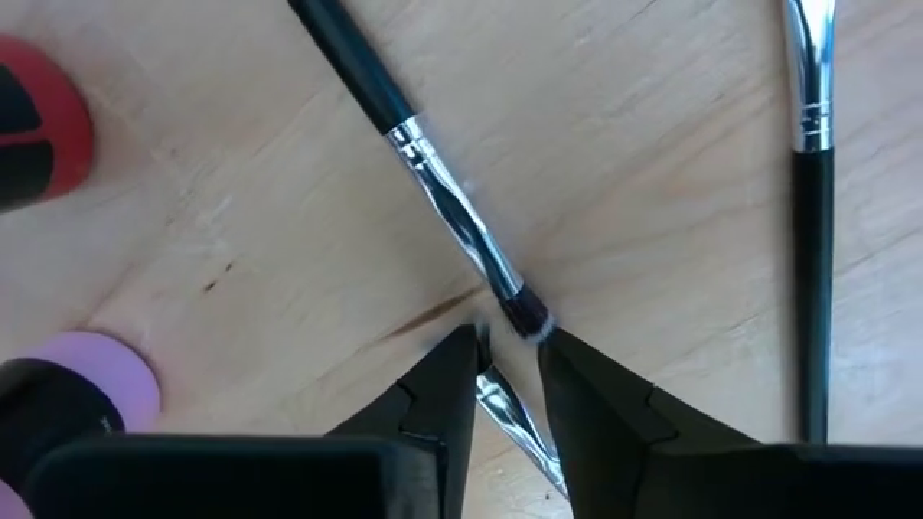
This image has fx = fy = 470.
If the photo were rotated 180 degrees, which side of the purple-capped bottle at (87, 381) would the thin paintbrush at (508, 411) be on, right or left?
Answer: left
If a printed copy of the photo were rotated by 180 degrees once, where would the red-capped bottle at (42, 121) be, left or right?
Answer: right
Would at least one of these be false in the camera view: 'the purple-capped bottle at (87, 381) is right of the gripper', 'the gripper is left of the purple-capped bottle at (87, 381)'?
Answer: yes
Reading the image from its top edge downward, does the thin paintbrush at (508, 411) come before the red-capped bottle at (42, 121)?
Answer: no
If the photo is revealed on screen with an upward wipe, which of the red-capped bottle at (42, 121) or the thin paintbrush at (508, 411) shows up first?
Answer: the thin paintbrush
From the wrist camera's view, which side of the red-capped bottle at (42, 121) faces toward the gripper: right or left?
Answer: right
